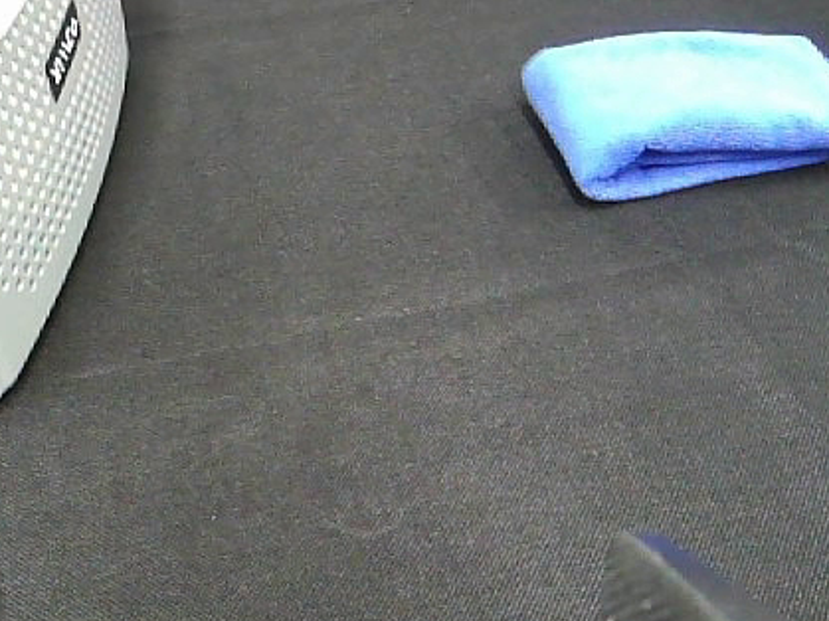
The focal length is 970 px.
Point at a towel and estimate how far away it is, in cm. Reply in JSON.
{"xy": [665, 111], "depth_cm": 48.6}
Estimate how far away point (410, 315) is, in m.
0.48
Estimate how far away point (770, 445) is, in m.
0.42
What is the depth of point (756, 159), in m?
0.52
